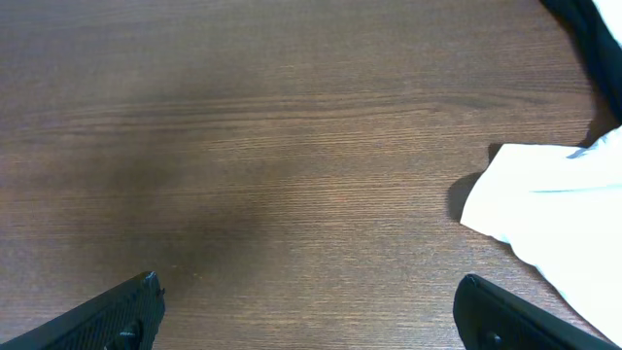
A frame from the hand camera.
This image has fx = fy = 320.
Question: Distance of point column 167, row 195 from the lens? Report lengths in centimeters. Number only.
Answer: 29.1

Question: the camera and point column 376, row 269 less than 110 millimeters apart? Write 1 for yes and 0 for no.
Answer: 0

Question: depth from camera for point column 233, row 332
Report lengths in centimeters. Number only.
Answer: 23.9

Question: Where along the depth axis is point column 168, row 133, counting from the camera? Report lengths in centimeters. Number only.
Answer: 31.9

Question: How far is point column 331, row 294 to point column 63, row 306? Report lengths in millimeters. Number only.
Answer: 224

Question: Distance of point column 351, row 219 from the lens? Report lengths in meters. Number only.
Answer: 0.263

